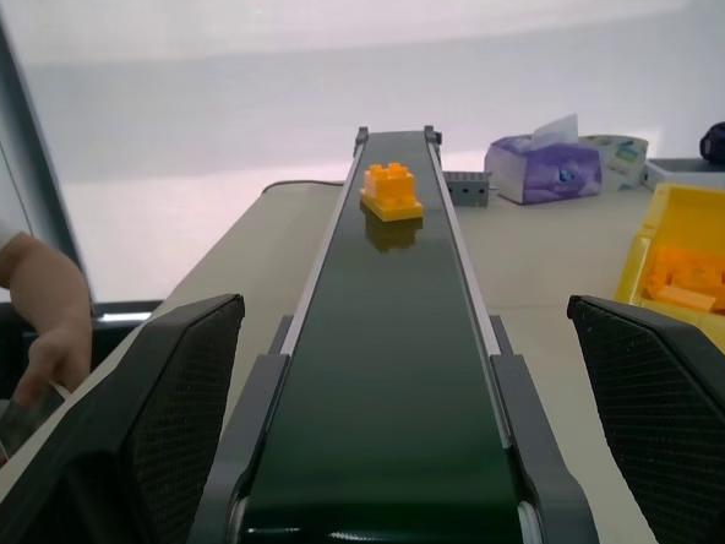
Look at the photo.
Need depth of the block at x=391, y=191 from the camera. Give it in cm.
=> Looking through the camera, the block at x=391, y=191 is about 35.3 cm away.
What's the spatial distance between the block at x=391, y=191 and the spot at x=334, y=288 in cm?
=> The 3D distance between the block at x=391, y=191 and the spot at x=334, y=288 comes to 13.0 cm.
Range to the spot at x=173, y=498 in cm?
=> The photo places the spot at x=173, y=498 at a depth of 6.7 cm.
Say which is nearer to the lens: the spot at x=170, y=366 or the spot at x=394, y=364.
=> From the camera's viewpoint, the closer of the spot at x=170, y=366 and the spot at x=394, y=364 is the spot at x=170, y=366.
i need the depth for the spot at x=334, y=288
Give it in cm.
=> Along the camera's viewing axis, the spot at x=334, y=288 is 24.8 cm out.
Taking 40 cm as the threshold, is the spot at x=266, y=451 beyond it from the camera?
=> no
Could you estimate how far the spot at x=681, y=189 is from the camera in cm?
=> The z-distance from the camera to the spot at x=681, y=189 is 38.5 cm.
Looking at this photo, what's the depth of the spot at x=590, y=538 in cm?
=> The distance from the camera to the spot at x=590, y=538 comes out to 12.1 cm.
